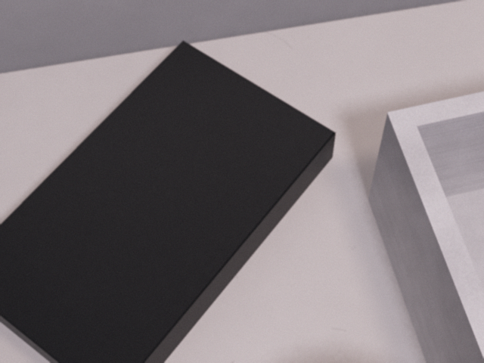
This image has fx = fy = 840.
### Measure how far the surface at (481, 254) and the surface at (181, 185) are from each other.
Best guess: 5.6 in.

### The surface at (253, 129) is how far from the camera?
About 15.6 in from the camera.

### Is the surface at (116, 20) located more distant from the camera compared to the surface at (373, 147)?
yes

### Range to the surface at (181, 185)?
Looks like 15.1 in.

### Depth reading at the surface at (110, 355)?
The camera is 13.6 in from the surface at (110, 355).

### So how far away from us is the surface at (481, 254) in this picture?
Looks like 15.2 in.

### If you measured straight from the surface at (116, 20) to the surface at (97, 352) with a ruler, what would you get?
That's roughly 10.6 in.

